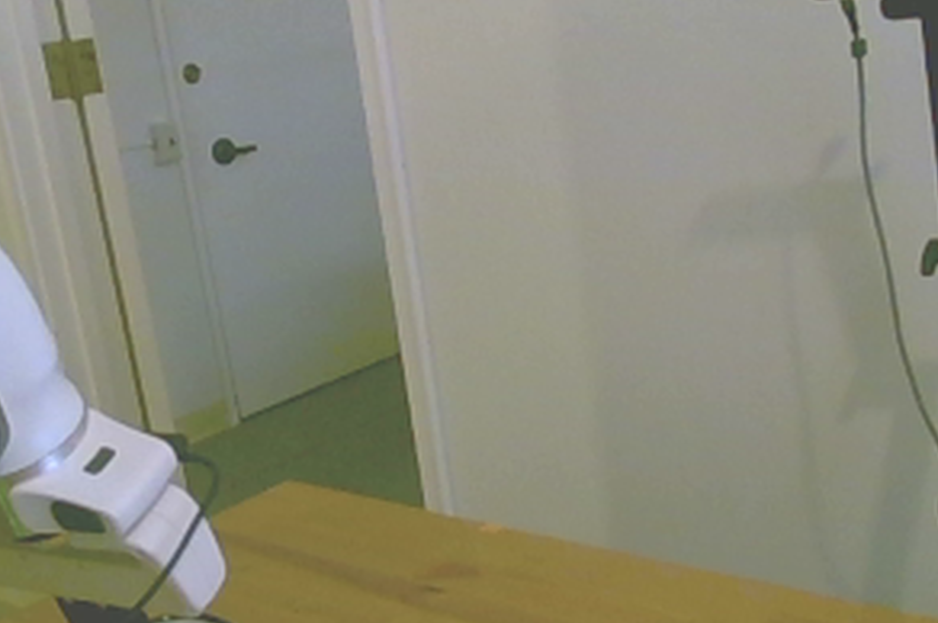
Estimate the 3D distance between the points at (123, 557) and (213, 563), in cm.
5.3
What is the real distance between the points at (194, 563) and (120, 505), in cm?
6.5
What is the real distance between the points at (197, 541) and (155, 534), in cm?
3.2
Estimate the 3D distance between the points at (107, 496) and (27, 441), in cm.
5.3
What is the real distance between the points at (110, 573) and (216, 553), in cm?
6.4
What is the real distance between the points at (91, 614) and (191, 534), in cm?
12.4
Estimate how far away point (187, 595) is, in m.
0.75
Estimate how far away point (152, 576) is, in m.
0.75
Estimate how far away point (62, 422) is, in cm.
72.4
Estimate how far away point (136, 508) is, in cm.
71.8
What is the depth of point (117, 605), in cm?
80.1
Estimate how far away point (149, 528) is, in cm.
72.9
